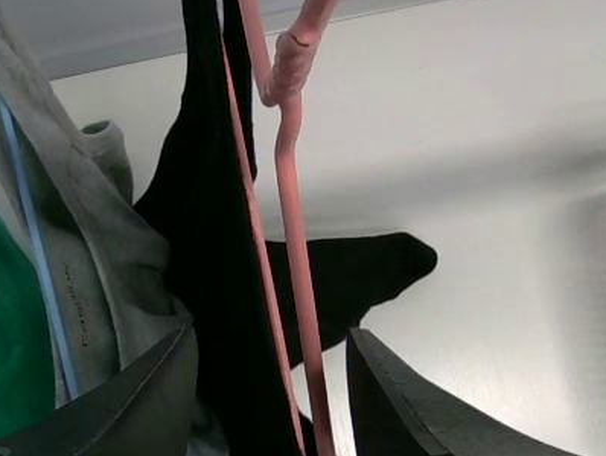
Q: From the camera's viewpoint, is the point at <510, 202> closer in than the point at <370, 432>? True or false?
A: false
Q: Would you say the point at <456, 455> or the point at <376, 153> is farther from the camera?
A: point at <376, 153>
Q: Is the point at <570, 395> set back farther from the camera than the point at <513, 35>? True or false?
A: false
